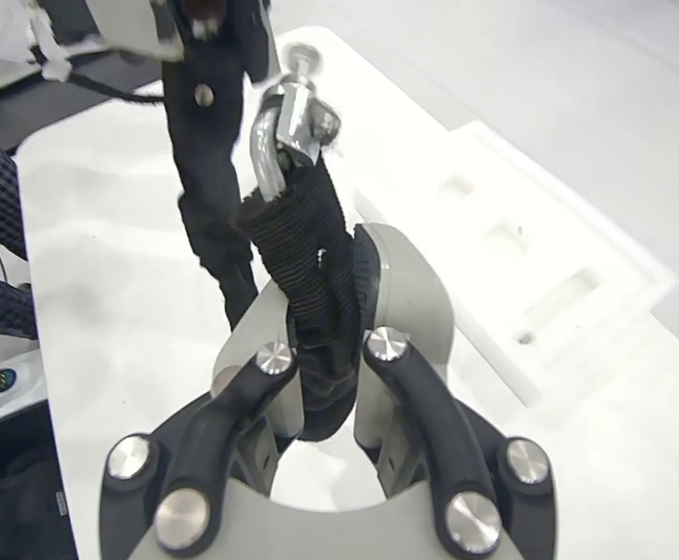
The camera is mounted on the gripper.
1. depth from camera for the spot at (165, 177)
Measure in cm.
Around 55.2 cm.
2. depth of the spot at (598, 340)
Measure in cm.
About 35.7 cm from the camera.
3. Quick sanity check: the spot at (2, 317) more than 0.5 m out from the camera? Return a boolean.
True
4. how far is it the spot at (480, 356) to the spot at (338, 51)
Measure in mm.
The distance is about 592 mm.
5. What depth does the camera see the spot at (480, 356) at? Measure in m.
About 0.396 m.
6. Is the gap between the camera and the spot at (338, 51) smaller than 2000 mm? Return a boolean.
True
